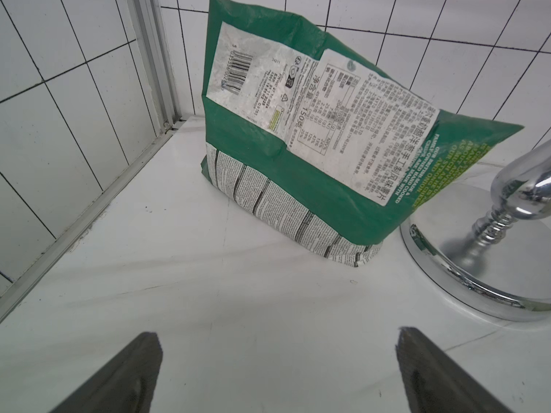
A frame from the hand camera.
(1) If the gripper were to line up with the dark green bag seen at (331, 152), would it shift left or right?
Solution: Right
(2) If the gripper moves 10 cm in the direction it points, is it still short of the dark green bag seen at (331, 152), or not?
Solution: Yes
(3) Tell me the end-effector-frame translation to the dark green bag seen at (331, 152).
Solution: Right 5.3 cm, then up 3.0 cm, then forward 12.8 cm
